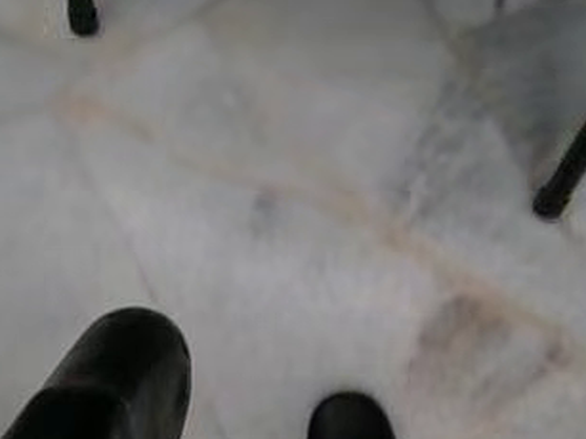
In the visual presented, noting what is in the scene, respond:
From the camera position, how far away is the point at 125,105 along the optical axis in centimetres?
66.8

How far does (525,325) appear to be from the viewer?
607 millimetres

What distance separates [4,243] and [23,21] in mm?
195

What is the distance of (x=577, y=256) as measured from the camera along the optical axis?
0.610m

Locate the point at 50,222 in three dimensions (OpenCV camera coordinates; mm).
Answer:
(-207, 3, 662)

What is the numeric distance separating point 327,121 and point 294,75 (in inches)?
1.88

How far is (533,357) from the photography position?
603mm

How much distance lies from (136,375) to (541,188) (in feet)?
1.901

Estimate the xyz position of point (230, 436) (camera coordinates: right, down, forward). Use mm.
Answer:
(-51, 176, 619)

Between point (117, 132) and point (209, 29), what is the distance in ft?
0.383

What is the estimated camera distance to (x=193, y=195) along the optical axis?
2.134 ft

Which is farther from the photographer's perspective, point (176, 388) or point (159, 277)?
point (159, 277)

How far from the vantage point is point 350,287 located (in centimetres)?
62.5

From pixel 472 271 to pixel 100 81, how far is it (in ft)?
1.155

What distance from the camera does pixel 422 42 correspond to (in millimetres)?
646

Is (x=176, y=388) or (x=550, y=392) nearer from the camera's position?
(x=176, y=388)

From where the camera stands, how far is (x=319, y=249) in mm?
632

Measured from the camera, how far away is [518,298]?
24.02 inches

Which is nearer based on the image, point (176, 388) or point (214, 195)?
point (176, 388)

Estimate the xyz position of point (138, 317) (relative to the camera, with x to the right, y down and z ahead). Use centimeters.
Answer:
(-2.0, 1.3, 9.9)

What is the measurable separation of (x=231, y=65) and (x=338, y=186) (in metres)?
0.137
